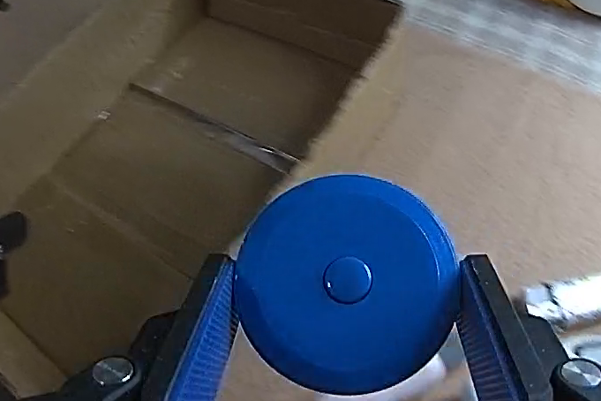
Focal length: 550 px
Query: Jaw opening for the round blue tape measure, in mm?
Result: 47 millimetres.
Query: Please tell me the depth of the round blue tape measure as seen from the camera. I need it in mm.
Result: 109 millimetres.
